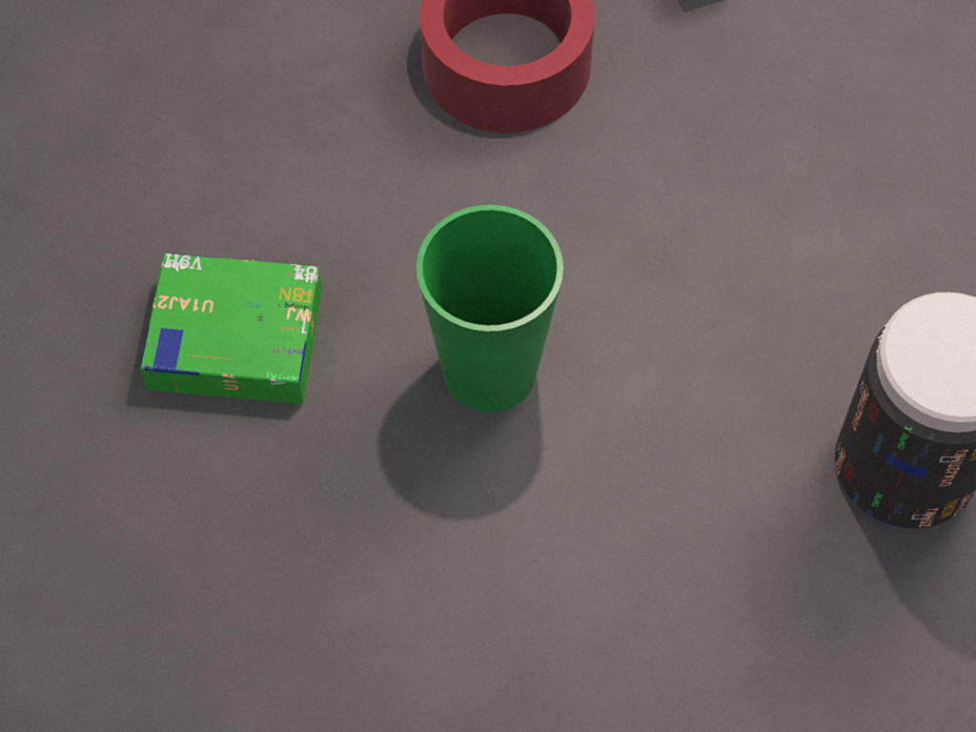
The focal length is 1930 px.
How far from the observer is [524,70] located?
43.93 inches

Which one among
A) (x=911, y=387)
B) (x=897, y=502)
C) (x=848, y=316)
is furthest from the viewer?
(x=848, y=316)

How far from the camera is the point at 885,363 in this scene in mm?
934

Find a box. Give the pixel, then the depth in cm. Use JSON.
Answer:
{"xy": [232, 328], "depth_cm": 106.0}

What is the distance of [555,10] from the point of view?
3.837 ft

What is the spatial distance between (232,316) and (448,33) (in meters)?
0.237

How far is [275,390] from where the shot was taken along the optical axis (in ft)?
3.465

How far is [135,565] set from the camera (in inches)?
40.30

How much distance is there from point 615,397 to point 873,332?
0.502 ft

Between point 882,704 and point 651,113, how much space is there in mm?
382

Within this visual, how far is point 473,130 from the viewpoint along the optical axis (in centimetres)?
115.4

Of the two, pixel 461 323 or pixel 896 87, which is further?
pixel 896 87

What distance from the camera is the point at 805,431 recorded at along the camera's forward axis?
1.060 metres

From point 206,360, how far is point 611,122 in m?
0.289

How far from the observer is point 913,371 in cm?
93.1

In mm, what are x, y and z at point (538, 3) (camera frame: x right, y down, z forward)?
(31, -222, 1177)

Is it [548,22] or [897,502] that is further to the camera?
[548,22]

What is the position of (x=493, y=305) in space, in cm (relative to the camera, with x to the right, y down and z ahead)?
(0.3, -3.3, 106.4)
